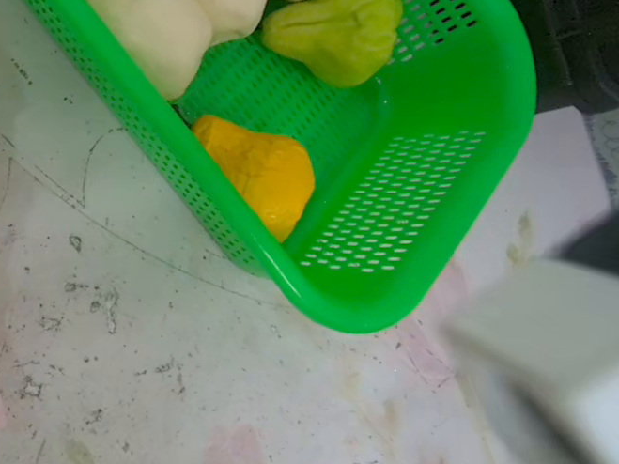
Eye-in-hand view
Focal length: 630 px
1. How far into the scene is point x=46, y=288, counting from the camera?
(A) 36.7 centimetres (B) 60.4 centimetres
(A) 36.7 centimetres
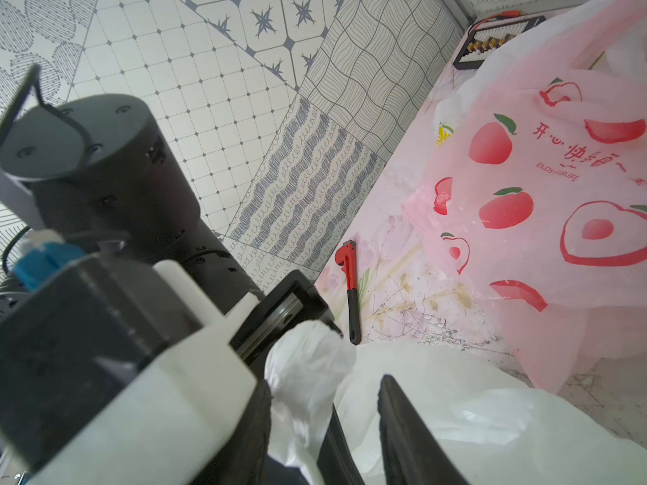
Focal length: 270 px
2. How far into the scene is point x=504, y=209, counting from the camera?
(A) 15.2 centimetres (B) 31.6 centimetres
(B) 31.6 centimetres
